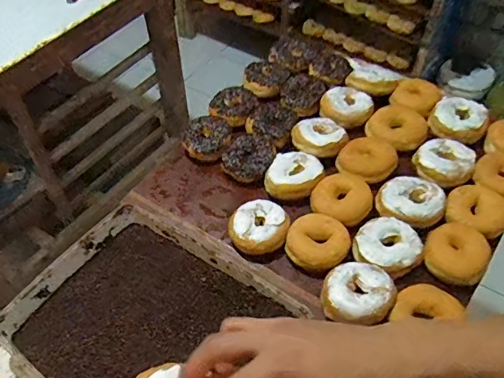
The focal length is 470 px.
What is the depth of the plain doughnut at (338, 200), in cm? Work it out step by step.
Endpoints: (310, 200), (373, 200)
Physical size: about 10.5 cm
Size in the image = 373 - 310 = 63 px
Depth = focal length * physical size / size in the image = 470 * 10.5 / 63 = 78.3 cm
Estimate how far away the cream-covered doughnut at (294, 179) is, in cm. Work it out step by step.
Endpoints: (264, 175), (324, 175)
Physical size: about 10.4 cm
Size in the image = 324 - 264 = 60 px
Depth = focal length * physical size / size in the image = 470 * 10.4 / 60 = 81.5 cm
